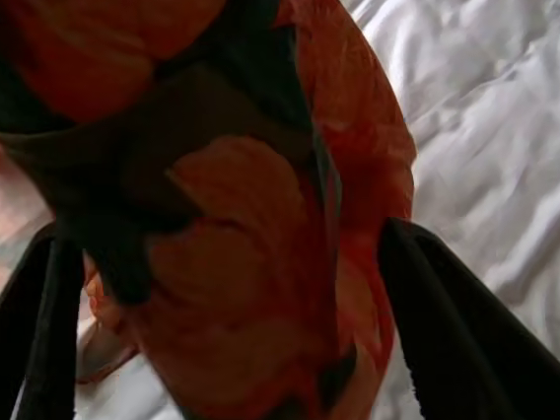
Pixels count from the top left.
Prompt: Measure how far the spot at 459,131 and the spot at 505,42 are from each other. Measure in millimeters. Format: JSON
Response: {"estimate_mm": 90}

Prompt: Say the depth of the spot at 449,110. Measure in millimeters. Format: JSON
Response: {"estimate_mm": 565}

Prompt: How far is the spot at 505,42 from me, looking through this camera in millimeters? Format: JSON
Response: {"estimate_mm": 580}

Prompt: From the spot at 536,274, how far is the spot at 545,117 in millimeters? Format: JSON
Response: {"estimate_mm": 132}

Prompt: How far does the camera sit from the spot at 545,117 in millimeters? Format: JSON
Response: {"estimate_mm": 555}

Prompt: Camera distance of the spot at 464,203 in millimeters? Format: JSON
Response: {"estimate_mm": 538}

Prompt: Give the 3D distance separating the spot at 464,203 and the spot at 449,110. Measure in millimeters. Format: JSON
Response: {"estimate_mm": 83}

Prompt: Range to the spot at 459,131 in millimeters? Format: JSON
Response: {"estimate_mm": 558}

